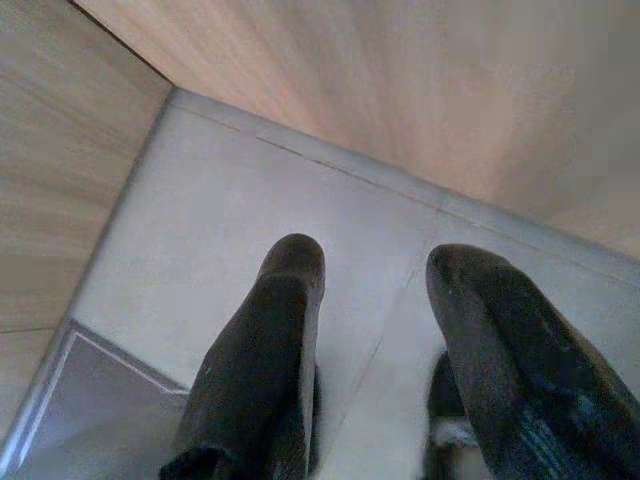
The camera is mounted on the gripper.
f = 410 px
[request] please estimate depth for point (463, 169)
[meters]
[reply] Around 0.501 m.
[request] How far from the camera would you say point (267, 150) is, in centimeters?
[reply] Estimated at 72.9 cm.
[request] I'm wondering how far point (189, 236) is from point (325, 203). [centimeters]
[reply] Roughly 26.9 cm in a straight line.
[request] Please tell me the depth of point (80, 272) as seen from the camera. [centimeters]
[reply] That's 75.1 cm.
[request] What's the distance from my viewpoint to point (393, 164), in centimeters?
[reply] 63.1 cm from the camera.
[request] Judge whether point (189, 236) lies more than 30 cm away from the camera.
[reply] yes
